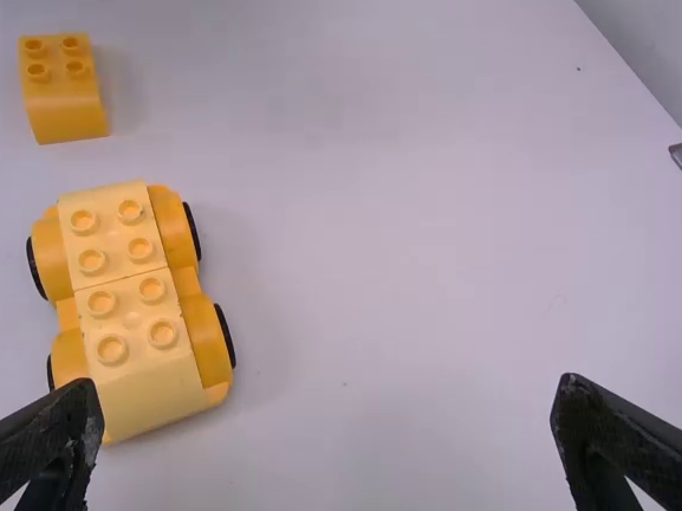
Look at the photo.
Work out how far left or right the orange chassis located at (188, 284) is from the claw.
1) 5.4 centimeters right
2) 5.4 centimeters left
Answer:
2
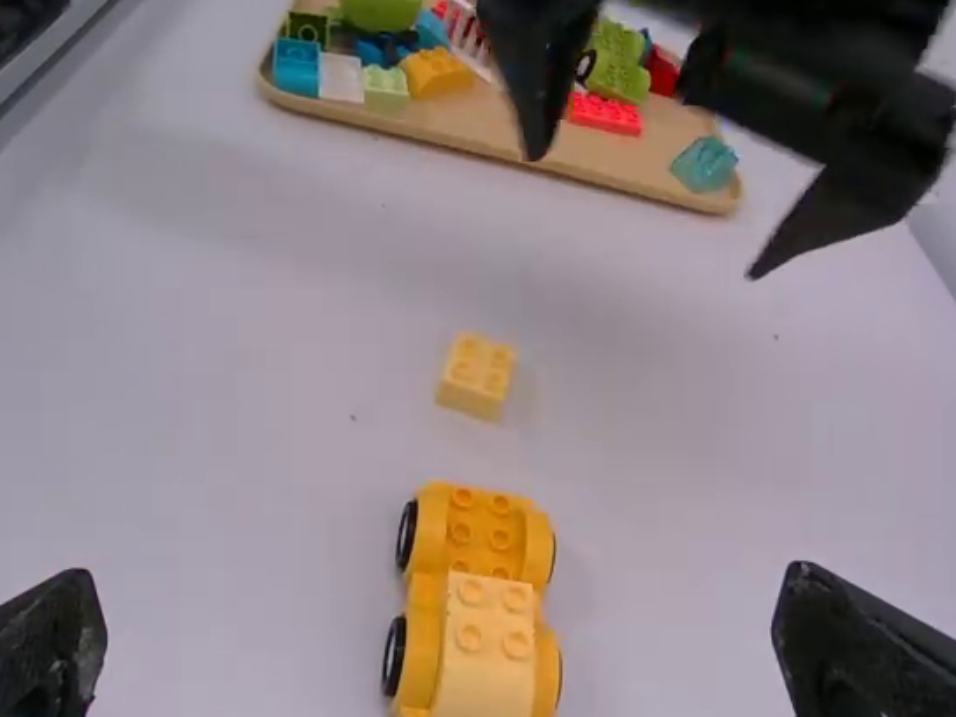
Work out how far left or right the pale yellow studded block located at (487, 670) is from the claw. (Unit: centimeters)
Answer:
1.6 centimeters right
